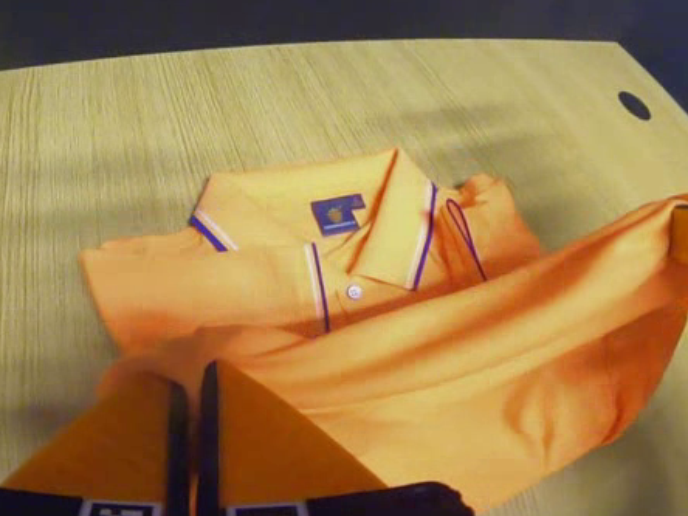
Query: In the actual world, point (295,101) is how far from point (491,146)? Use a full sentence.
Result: The Euclidean distance from point (295,101) to point (491,146) measures 19.2 cm.
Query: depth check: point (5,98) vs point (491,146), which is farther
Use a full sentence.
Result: Of the two, point (5,98) and point (491,146), the farther is point (491,146).
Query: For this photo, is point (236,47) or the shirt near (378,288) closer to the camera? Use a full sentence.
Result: Point (236,47) and the shirt near (378,288) differ in depth, and the closer of them is the shirt near (378,288).
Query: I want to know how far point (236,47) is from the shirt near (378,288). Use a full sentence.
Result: The distance separating point (236,47) and the shirt near (378,288) is roughly 30.5 cm.
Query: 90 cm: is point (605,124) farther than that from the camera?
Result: no
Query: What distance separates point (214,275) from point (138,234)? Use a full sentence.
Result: Point (138,234) lies at a distance from point (214,275) of about 6.6 cm.
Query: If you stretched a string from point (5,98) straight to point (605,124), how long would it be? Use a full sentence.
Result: Point (605,124) lies at a distance from point (5,98) of about 64.9 cm.
